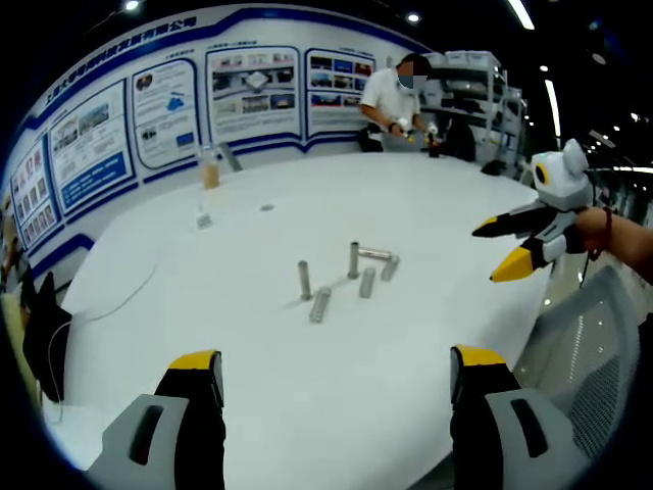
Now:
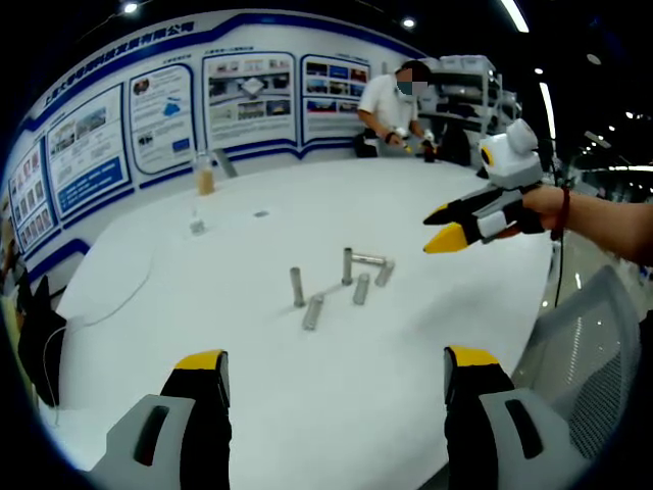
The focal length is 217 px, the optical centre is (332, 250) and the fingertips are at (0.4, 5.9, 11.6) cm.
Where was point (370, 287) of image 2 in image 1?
[376, 281]
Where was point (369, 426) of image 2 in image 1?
[374, 419]
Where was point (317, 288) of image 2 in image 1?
[323, 282]
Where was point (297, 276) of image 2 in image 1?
[304, 270]
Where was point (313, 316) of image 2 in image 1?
[320, 309]
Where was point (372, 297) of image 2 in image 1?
[378, 291]
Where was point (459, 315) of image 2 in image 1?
[462, 311]
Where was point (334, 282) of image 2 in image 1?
[340, 275]
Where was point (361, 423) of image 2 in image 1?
[366, 416]
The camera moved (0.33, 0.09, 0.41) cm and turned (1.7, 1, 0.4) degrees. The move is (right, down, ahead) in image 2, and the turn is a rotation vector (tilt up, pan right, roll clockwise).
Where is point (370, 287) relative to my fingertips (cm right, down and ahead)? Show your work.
In image 1: (376, 281)
Lens distortion: small
Without the rotation = (376, 281) rotated by (-1.7, -1, -0.4) degrees = (373, 287)
Shift in x = 373 - 370 = 3 px, too small to triangulate
Depth: about 31.3 cm
Right of the camera: about 5.7 cm
Down from the camera: about 5.5 cm
Offset = (right, down, depth) - fingertips = (5.7, 5.5, 31.3) - (0.4, 5.9, 11.6) = (5.3, -0.4, 19.7) cm
Between the fingers? no
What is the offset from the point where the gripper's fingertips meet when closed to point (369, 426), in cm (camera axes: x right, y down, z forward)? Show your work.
In image 1: (374, 419)
Lens distortion: too large to triangulate
Depth: about 14.7 cm
Right of the camera: about 3.4 cm
Down from the camera: about 16.0 cm
Offset = (right, down, depth) - fingertips = (3.4, 16.0, 14.7) - (0.4, 5.9, 11.6) = (3.0, 10.1, 3.1) cm
Between the fingers? no
